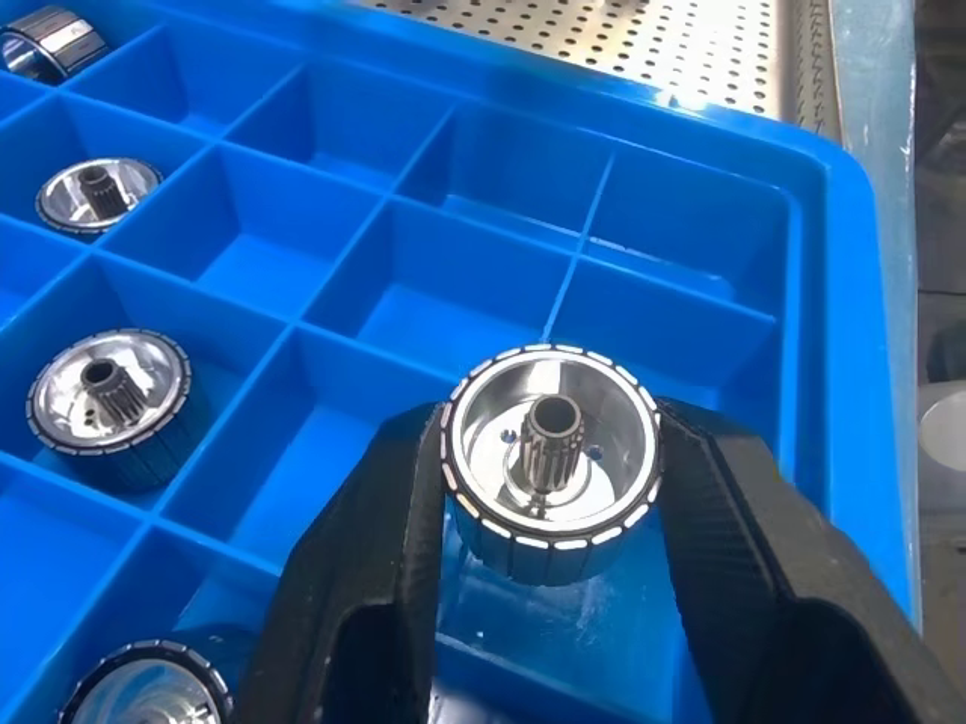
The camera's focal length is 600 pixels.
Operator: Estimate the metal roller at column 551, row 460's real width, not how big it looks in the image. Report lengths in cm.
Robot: 3.3 centimeters
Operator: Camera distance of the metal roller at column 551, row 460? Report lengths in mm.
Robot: 89 millimeters
